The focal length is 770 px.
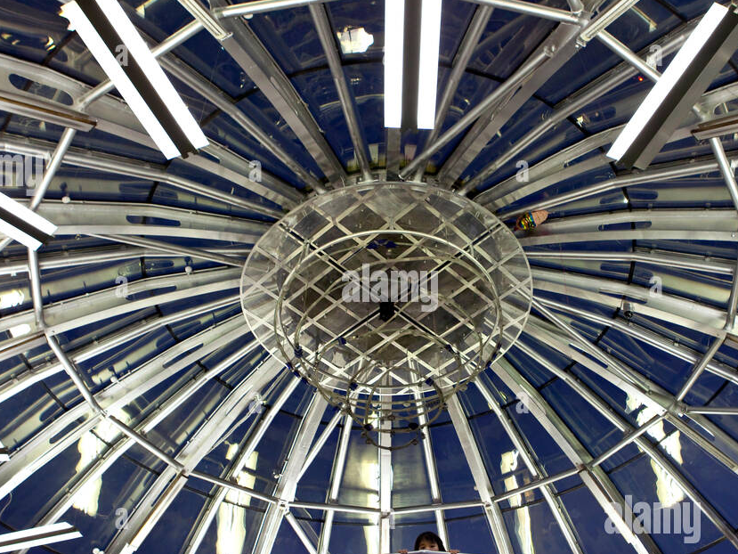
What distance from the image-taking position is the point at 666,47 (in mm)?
13874

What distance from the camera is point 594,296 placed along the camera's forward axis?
19223 mm

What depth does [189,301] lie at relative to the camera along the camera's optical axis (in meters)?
21.8

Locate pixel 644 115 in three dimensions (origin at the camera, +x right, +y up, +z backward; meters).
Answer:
(4.00, 2.33, -11.23)

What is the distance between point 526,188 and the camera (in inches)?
670

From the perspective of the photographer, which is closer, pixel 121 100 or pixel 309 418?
pixel 121 100

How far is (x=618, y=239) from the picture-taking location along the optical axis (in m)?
17.7

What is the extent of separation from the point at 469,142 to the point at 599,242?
5.54m

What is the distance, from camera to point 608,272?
19.8 metres

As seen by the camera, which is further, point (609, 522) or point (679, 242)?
point (609, 522)

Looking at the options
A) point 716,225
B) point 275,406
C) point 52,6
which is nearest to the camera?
point 52,6

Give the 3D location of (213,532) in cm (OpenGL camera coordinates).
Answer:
(-512, -840, -2501)

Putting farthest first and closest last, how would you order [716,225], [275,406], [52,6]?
1. [275,406]
2. [716,225]
3. [52,6]

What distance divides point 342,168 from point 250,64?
4.21m

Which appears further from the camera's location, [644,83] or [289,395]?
[289,395]

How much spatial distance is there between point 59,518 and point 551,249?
54.5 feet

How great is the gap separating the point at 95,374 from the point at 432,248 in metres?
10.7

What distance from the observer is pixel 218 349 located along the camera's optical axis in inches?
896

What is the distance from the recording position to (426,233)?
16.7 metres

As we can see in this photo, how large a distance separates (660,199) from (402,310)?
639cm

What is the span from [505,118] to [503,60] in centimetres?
107

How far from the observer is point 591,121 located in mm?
16153

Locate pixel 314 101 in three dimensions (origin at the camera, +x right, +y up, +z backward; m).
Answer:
(-1.09, 3.56, -16.01)
